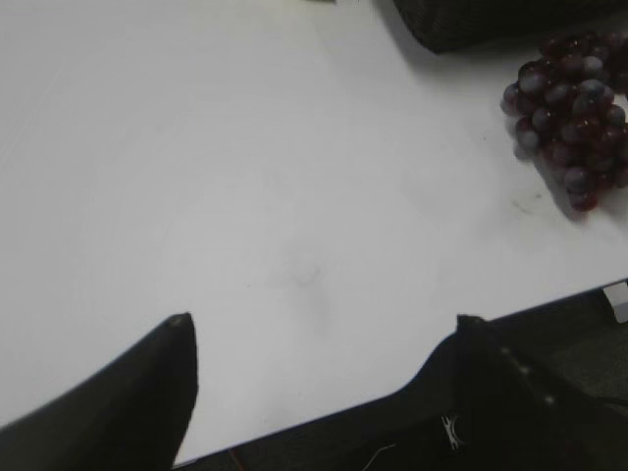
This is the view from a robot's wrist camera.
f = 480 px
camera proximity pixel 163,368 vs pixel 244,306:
pixel 163,368
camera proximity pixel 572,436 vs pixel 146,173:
pixel 572,436
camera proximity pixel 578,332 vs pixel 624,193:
pixel 624,193
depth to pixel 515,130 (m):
0.364
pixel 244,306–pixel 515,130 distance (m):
0.237
